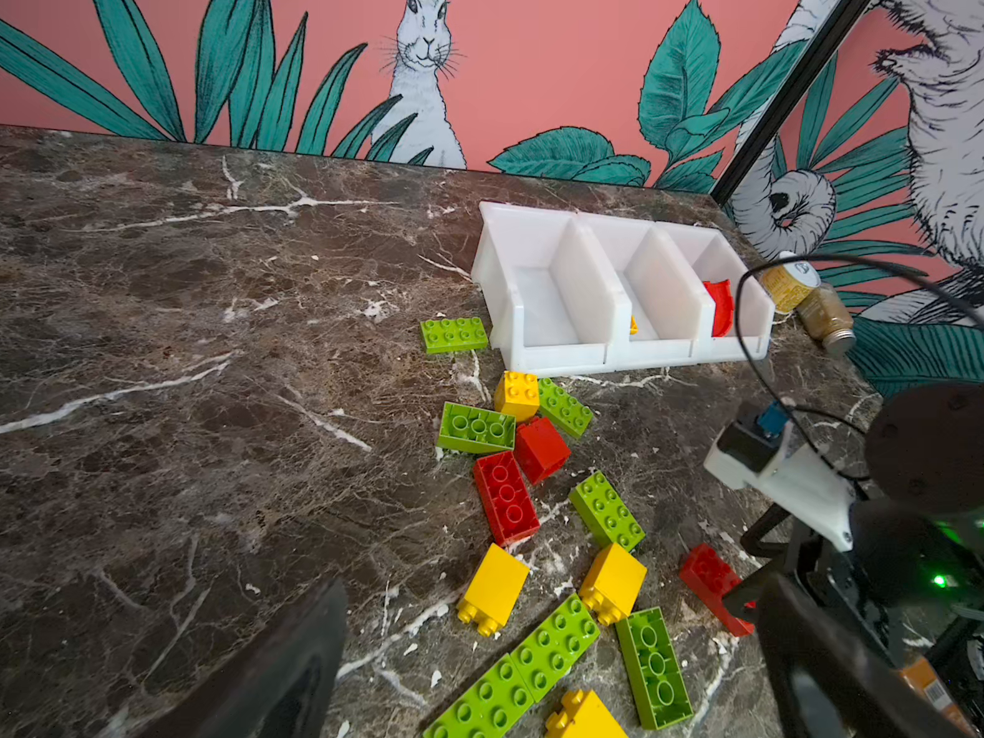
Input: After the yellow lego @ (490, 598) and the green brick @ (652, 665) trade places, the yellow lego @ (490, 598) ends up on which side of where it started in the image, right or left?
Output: right
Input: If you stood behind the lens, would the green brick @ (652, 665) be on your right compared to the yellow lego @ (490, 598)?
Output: yes
